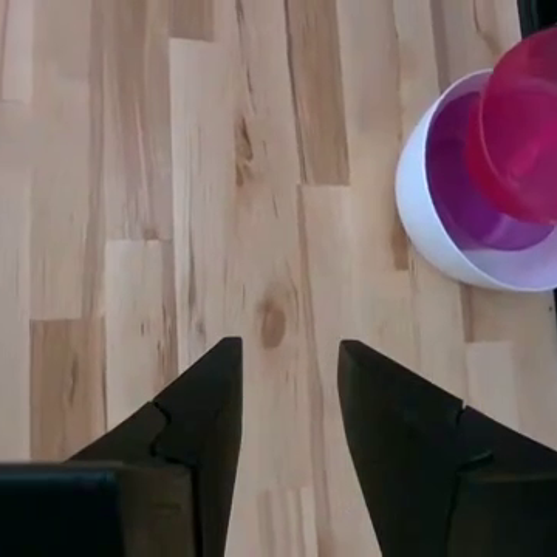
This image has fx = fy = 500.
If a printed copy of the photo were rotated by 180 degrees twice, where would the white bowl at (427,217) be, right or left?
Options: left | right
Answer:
right
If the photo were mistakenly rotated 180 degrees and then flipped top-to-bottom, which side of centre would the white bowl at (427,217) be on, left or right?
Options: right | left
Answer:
left
